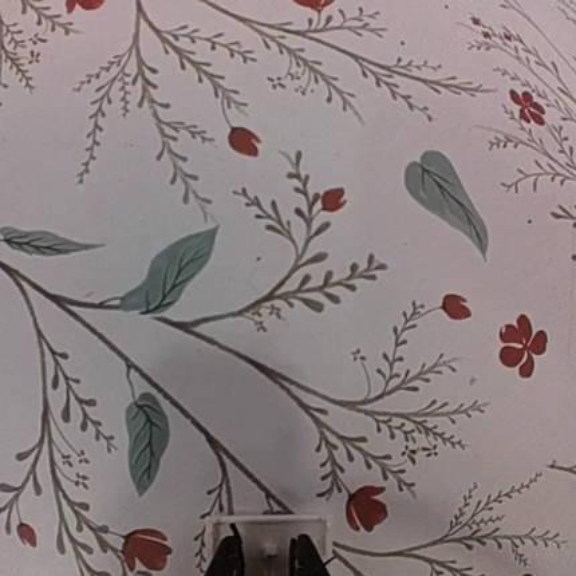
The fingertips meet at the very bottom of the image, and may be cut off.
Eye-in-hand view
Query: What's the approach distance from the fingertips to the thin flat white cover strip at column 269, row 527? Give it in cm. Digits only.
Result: 0.7
